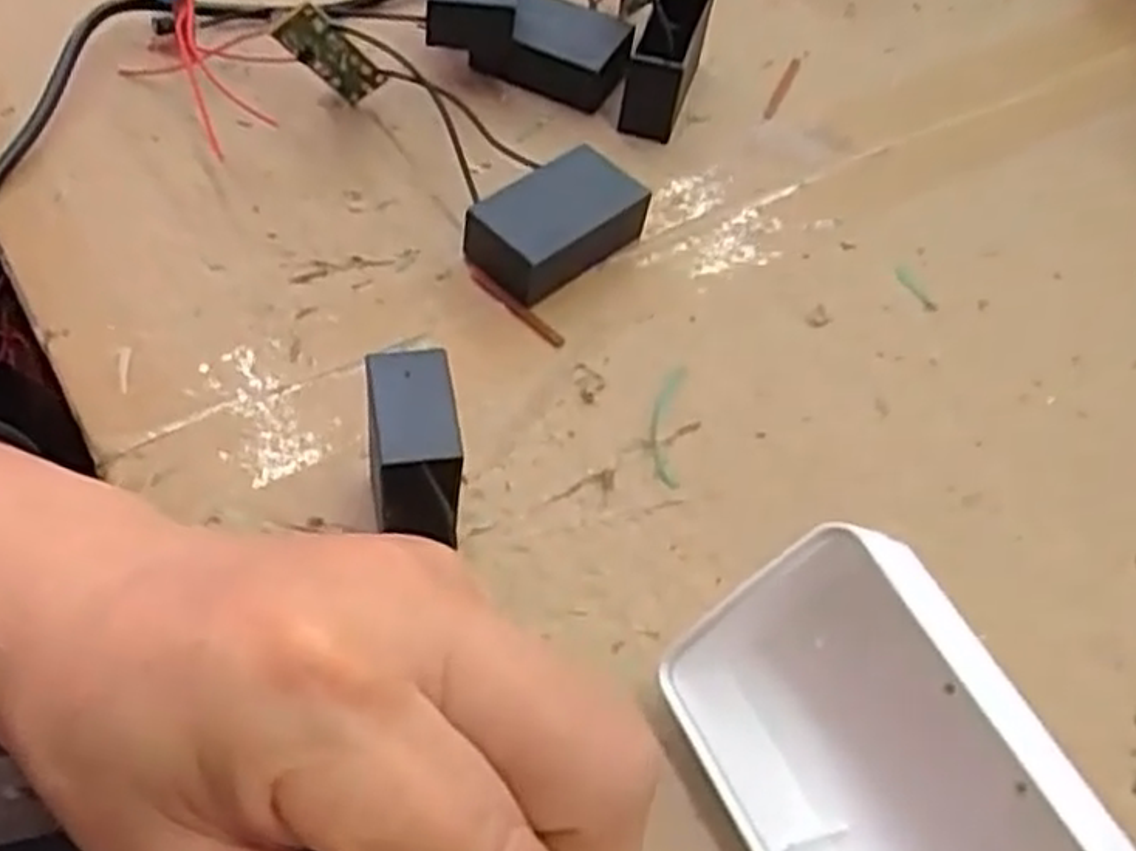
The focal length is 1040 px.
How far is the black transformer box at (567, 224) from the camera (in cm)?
30.3
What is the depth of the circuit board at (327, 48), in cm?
32.4
